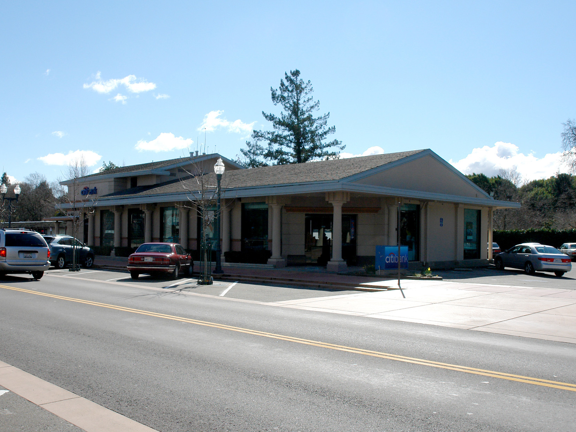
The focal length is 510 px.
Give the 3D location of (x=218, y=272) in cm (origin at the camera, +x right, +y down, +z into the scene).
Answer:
(-296, 241, 2170)

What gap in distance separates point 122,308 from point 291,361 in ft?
20.5

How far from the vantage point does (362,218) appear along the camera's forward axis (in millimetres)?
25346

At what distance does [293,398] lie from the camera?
5.51 meters

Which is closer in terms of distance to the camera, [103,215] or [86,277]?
[86,277]

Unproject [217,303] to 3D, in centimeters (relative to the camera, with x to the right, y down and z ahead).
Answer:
(-187, 232, 1352)

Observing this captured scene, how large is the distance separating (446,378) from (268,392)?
93.1 inches

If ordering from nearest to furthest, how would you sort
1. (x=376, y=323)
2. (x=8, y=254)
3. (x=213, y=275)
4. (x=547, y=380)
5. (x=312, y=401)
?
(x=312, y=401)
(x=547, y=380)
(x=376, y=323)
(x=8, y=254)
(x=213, y=275)

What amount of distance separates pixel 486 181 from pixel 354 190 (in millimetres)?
56659

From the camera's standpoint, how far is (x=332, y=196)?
72.8ft

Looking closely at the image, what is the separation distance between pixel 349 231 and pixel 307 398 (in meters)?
20.7

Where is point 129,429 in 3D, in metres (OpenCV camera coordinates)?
(-1.44, 1.94, 4.62)

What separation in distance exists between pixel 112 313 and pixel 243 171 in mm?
23145

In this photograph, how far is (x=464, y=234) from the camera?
2901 cm

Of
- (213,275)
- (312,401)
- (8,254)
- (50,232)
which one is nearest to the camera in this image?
(312,401)

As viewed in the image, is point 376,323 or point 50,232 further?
point 50,232

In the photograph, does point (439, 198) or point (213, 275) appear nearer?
point (213, 275)

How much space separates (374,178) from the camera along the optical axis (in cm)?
2343

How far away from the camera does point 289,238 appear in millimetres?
26572

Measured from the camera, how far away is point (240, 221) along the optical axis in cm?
2751

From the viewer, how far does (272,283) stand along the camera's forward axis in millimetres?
19944

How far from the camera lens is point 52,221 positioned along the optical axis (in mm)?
47511

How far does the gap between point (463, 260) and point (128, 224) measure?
69.9 feet
